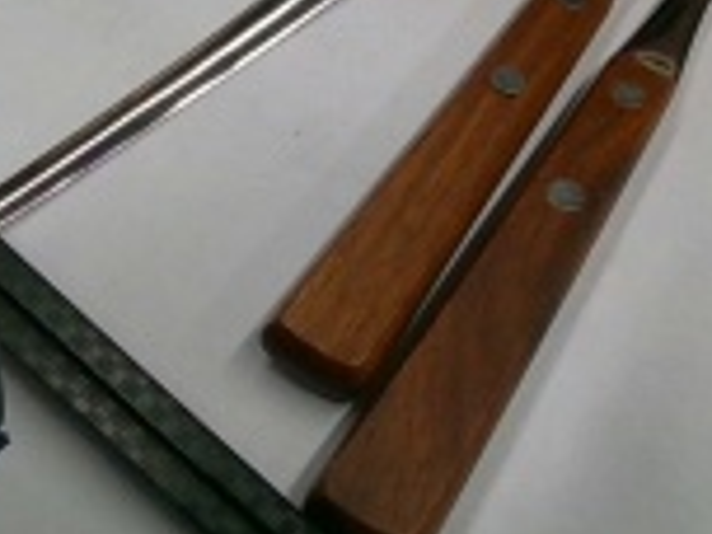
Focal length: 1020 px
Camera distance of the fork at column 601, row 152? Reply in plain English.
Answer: Maybe 16.3 cm.
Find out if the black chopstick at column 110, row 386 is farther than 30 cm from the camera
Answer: No.
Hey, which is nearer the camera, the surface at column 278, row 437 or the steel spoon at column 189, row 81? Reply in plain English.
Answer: The surface at column 278, row 437, it seems.
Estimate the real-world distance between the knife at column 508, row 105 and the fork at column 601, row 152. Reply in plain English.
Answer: It comes to 1.7 cm.
